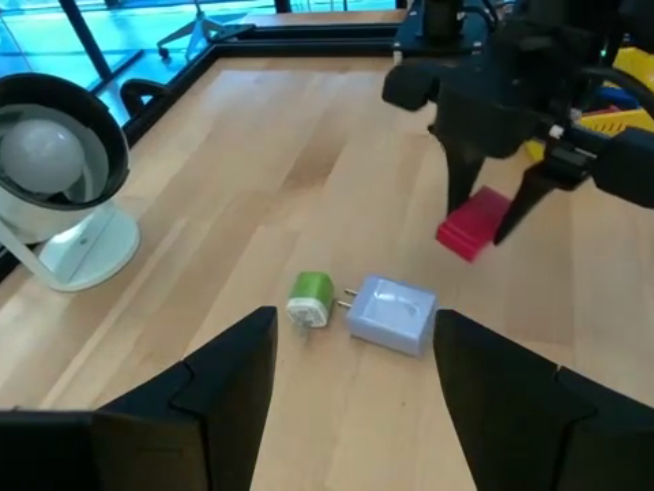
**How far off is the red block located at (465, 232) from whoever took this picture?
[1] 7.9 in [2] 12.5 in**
[2] 12.5 in

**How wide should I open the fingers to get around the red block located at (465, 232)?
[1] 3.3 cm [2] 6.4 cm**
[1] 3.3 cm

